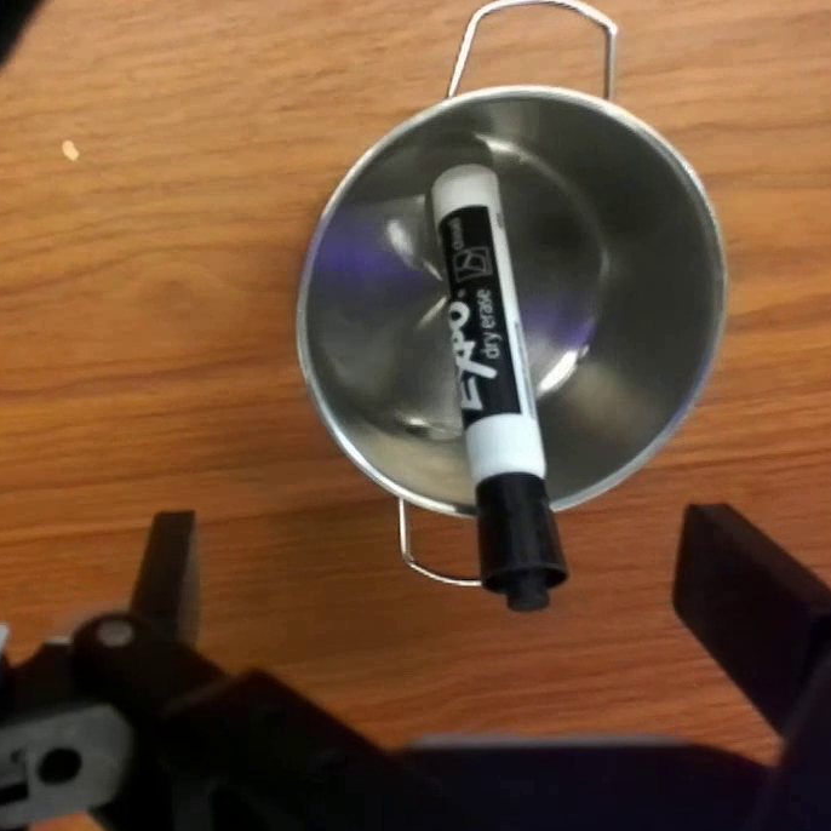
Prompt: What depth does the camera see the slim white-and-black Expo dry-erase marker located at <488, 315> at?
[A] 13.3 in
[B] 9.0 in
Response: [B] 9.0 in

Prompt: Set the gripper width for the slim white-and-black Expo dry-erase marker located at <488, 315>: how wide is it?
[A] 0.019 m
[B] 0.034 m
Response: [A] 0.019 m

